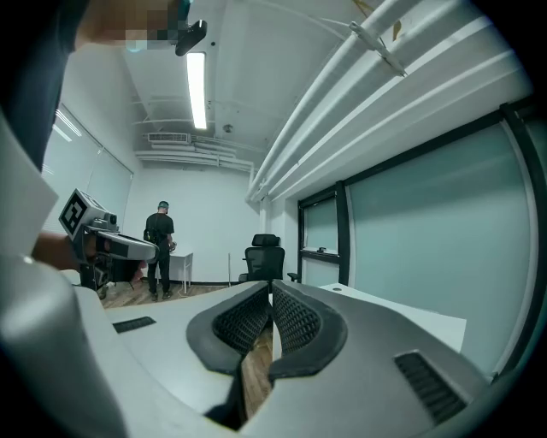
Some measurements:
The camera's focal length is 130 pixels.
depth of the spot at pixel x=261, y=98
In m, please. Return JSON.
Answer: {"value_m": 1.75}
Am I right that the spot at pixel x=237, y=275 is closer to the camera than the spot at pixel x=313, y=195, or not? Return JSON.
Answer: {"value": false}
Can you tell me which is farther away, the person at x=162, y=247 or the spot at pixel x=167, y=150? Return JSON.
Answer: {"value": "spot at pixel x=167, y=150"}
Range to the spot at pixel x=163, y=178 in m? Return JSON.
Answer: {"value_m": 2.54}
